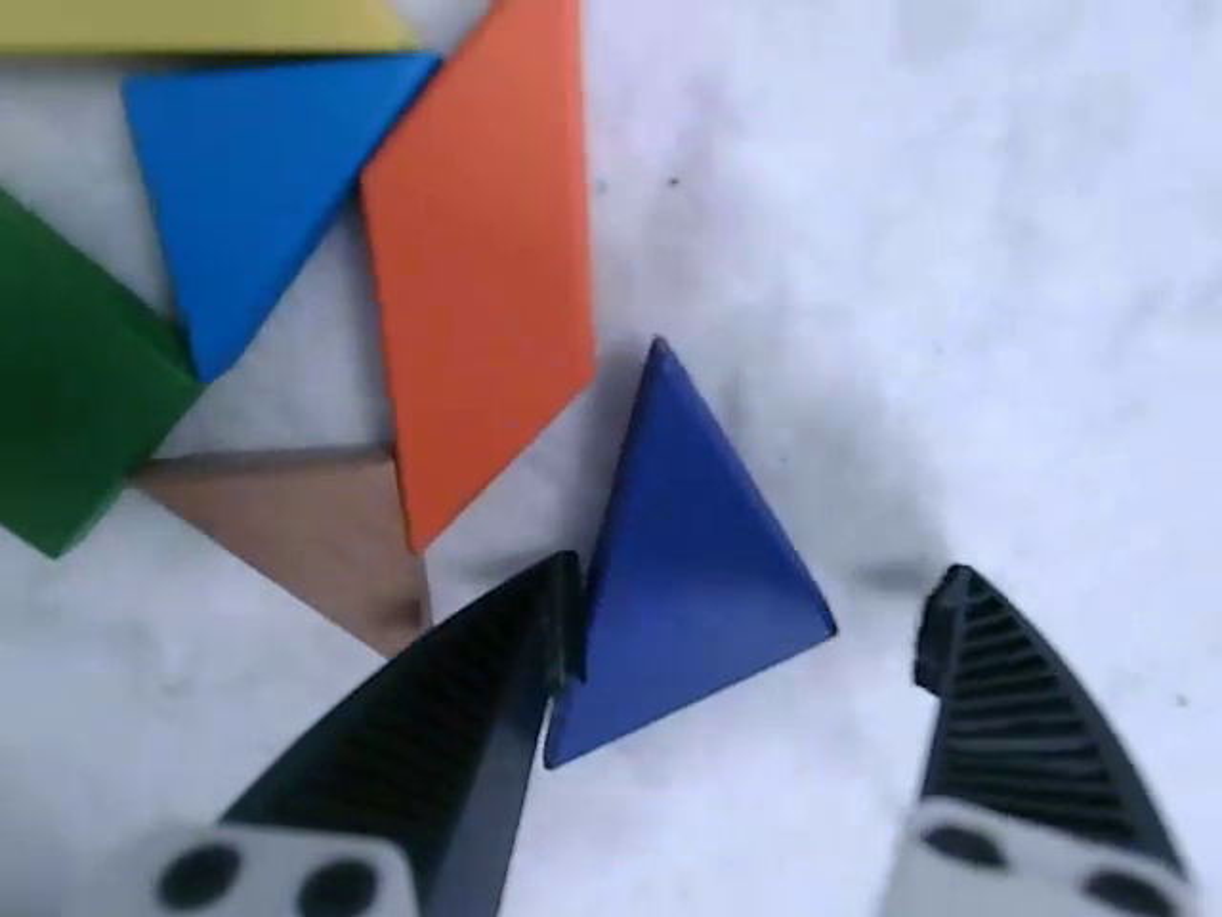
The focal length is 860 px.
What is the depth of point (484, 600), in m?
0.112
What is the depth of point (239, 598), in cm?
12.5
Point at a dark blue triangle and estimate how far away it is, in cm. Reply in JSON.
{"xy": [707, 597], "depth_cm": 11.4}
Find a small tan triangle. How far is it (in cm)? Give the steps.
Location: (312, 520)
Opposite edges: (266, 574), (347, 453)
Apparent size = √((347 - 266)² + (574 - 453)²) = 146 px
Physical size ≈ 1.9 cm
Distance = focal length × physical size / apparent size = 860 × 1.9 / 146 = 11.2 cm
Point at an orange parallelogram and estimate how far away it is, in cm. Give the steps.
Location: (478, 199)
Opposite edges: (468, 38), (487, 485)
Apparent size = √((487 - 468)² + (485 - 38)²) = 447 px
Physical size ≈ 5.0 cm
Distance = focal length × physical size / apparent size = 860 × 5.0 / 447 = 9.6 cm
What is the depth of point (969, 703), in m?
0.093
